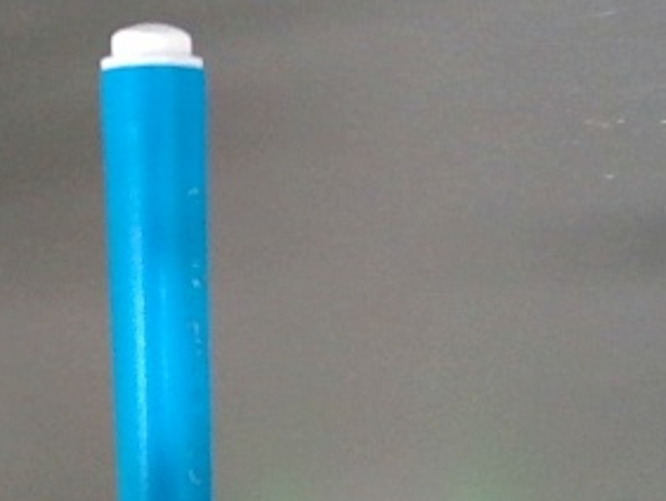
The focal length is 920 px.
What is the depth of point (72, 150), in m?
0.43
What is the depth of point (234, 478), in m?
0.60
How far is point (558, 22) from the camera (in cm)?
36.5
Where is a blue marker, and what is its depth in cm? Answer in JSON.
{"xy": [152, 74], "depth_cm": 13.1}
